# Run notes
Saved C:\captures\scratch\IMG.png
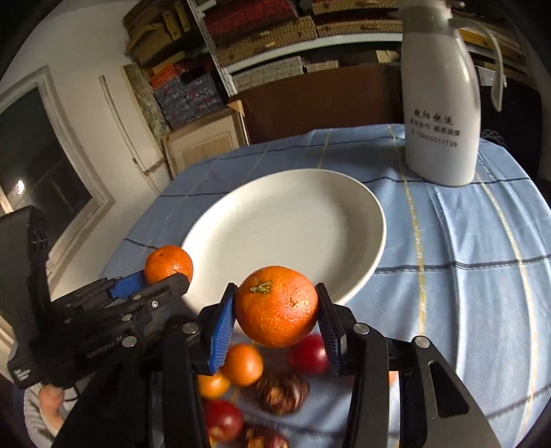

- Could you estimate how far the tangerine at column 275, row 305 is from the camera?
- It's roughly 0.097 metres from the lens.
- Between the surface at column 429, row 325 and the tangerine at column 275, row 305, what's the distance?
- Somewhere around 0.155 metres.
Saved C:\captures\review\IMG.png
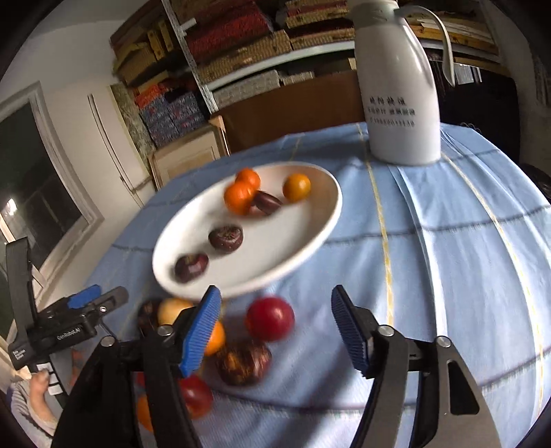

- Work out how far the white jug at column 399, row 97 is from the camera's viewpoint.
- The white jug at column 399, row 97 sits about 0.219 metres away.
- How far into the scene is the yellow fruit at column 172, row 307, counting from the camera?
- Estimated at 0.178 metres.
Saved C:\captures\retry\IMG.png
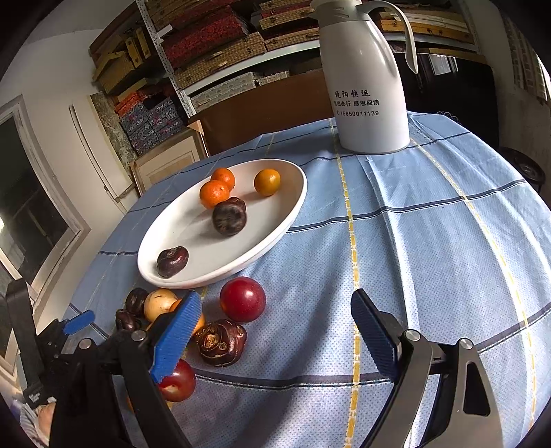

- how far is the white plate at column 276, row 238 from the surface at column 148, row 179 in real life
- I'd say 1.432 metres.
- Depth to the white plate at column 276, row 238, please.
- 0.192 metres or so.
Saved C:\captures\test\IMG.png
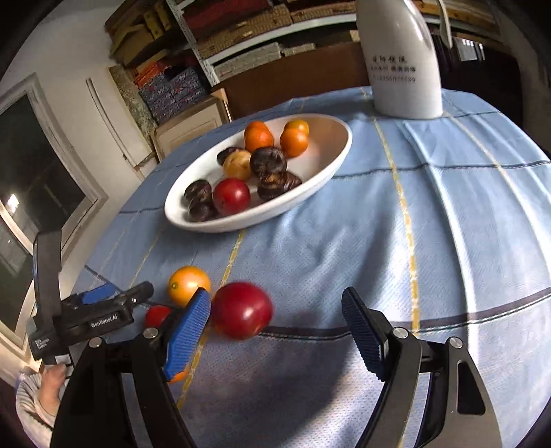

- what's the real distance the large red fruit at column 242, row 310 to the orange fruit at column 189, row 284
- Estimated: 0.057 metres.
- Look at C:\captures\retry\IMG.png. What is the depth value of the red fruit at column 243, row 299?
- 0.159 metres from the camera.
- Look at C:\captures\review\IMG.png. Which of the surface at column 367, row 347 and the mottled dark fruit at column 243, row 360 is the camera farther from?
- The more distant is the mottled dark fruit at column 243, row 360.
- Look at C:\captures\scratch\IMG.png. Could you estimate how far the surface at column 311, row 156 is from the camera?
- The camera is 0.430 metres from the surface at column 311, row 156.
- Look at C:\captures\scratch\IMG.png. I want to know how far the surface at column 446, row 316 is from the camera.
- Looks like 0.140 metres.
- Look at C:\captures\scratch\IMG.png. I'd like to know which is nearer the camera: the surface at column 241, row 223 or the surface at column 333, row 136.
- The surface at column 241, row 223 sits closer.
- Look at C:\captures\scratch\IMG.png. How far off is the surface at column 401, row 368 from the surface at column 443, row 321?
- Estimated: 0.134 metres.
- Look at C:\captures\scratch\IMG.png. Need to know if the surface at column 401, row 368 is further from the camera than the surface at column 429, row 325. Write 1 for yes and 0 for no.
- 0
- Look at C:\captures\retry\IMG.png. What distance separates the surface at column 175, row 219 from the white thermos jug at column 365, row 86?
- Best guess: 0.381 metres.
